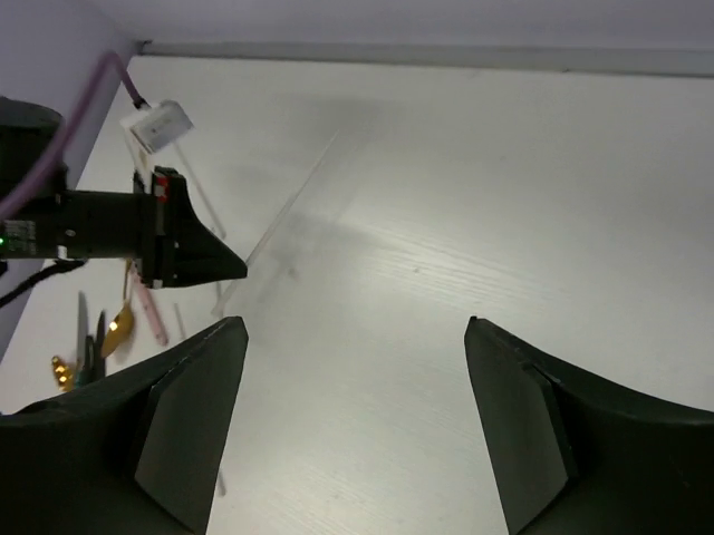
Depth order question: does point (270, 293) come after point (109, 293) going away from the camera? True or false?
False
Depth order question: does point (510, 116) come after point (237, 294) going away from the camera? True or false?
False
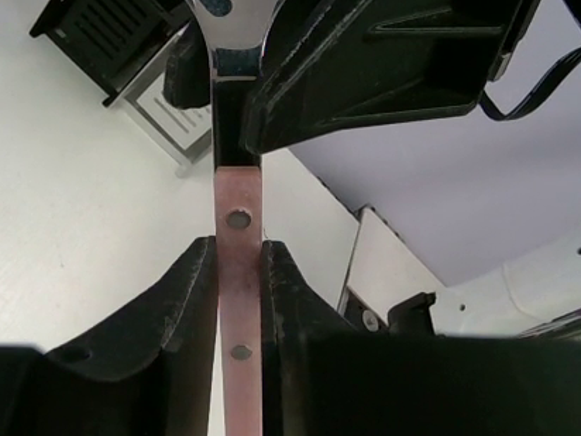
Depth order question: does point (556, 219) come after point (13, 117) going away from the camera? True or false?
True
Depth order question: does point (339, 96) come after point (69, 321) going away from the camera? True or false?
False
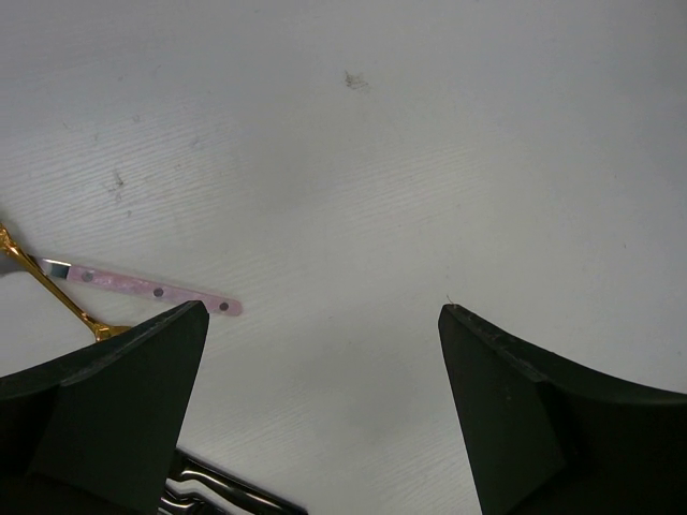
Depth order question: does point (55, 348) come after point (571, 500) going away from the camera? True or false?
True
Depth order question: does point (516, 447) come after point (272, 462) going away from the camera? True or false?
False
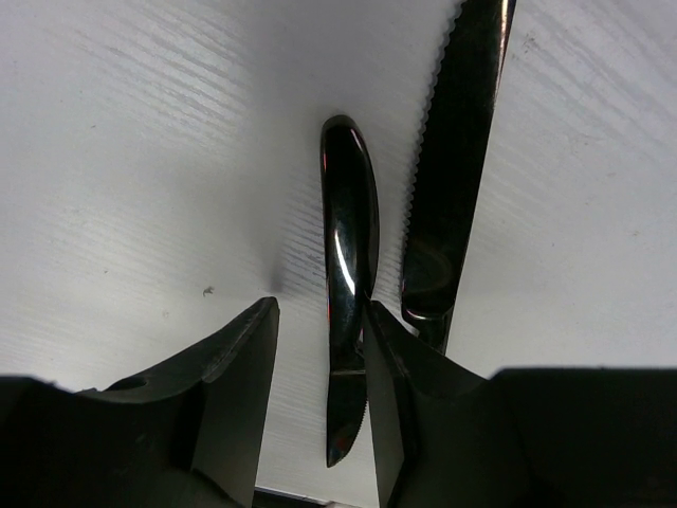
Depth order question: does point (525, 297) come after point (38, 163) going away from the camera? True or false?
True
Depth order question: does point (333, 334) come after point (230, 325) going away from the camera? True or false?
True
